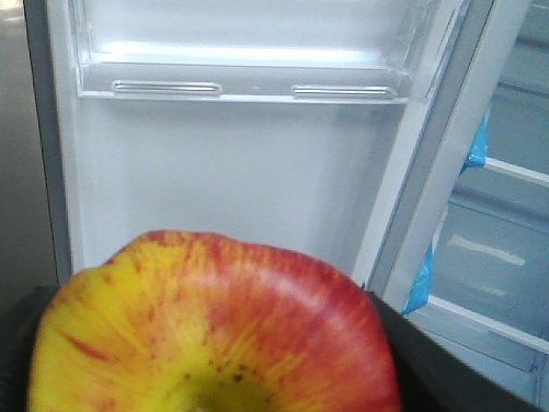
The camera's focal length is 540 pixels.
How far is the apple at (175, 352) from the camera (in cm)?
8.8
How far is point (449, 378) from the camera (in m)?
0.083
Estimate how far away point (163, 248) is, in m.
0.095
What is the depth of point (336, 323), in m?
0.089
